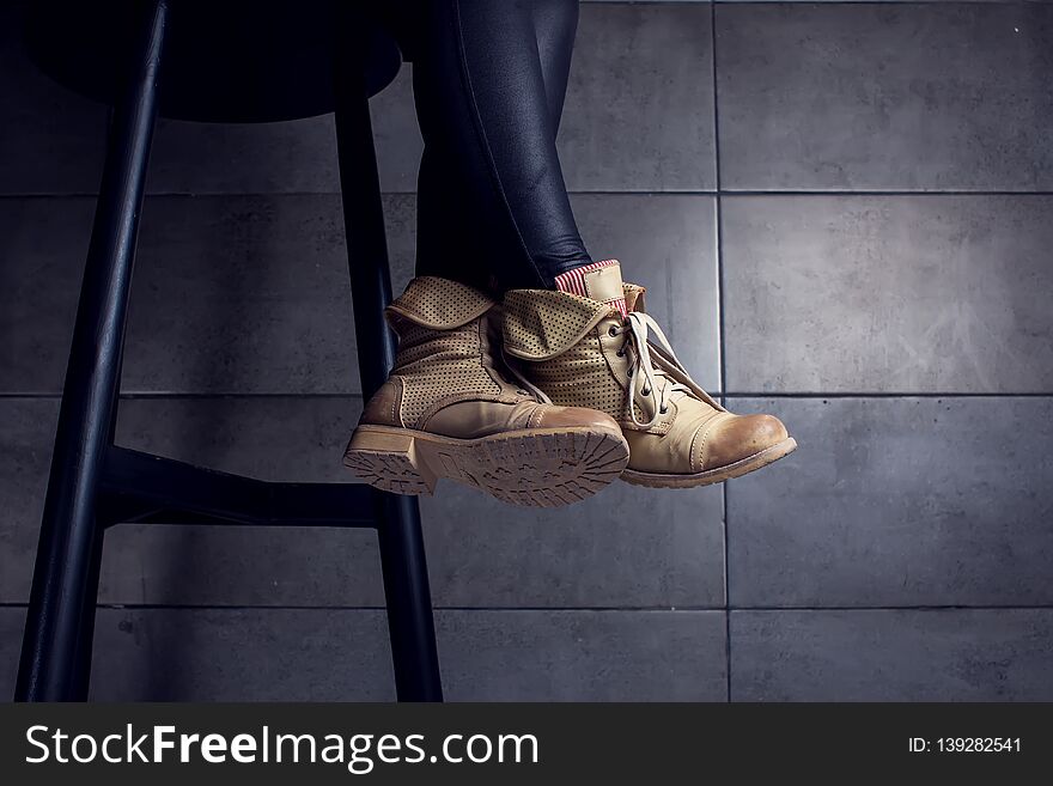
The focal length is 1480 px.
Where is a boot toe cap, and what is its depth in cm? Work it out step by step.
Pixel: (743, 439)
Edges: (706, 455), (781, 422)
Span in the image = sqrt((781 - 706)**2 + (455 - 422)**2) = 82 px
Physical span ~ 6.8 cm
Depth = focal length * physical span / span in the image = 1480 * 6.8 / 82 = 122.7 cm
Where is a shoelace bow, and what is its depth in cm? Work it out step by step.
Pixel: (649, 367)
Edges: (639, 311), (657, 420)
Span in the image = sqrt((657 - 639)**2 + (420 - 311)**2) = 110 px
Physical span ~ 9.4 cm
Depth = focal length * physical span / span in the image = 1480 * 9.4 / 110 = 126.5 cm
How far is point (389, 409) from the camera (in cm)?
127.6
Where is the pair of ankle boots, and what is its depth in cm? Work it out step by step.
Pixel: (546, 397)
Edges: (384, 383), (783, 426)
Span in the image = sqrt((783 - 384)**2 + (426 - 383)**2) = 401 px
Physical span ~ 34.2 cm
Depth = focal length * physical span / span in the image = 1480 * 34.2 / 401 = 126.2 cm
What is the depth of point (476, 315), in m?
1.297
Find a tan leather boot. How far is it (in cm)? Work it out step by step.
Pixel: (635, 384)
Edges: (511, 291), (750, 470)
Span in the image = sqrt((750 - 511)**2 + (470 - 291)**2) = 299 px
Physical span ~ 25.5 cm
Depth = focal length * physical span / span in the image = 1480 * 25.5 / 299 = 126.2 cm
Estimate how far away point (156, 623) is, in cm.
190.1
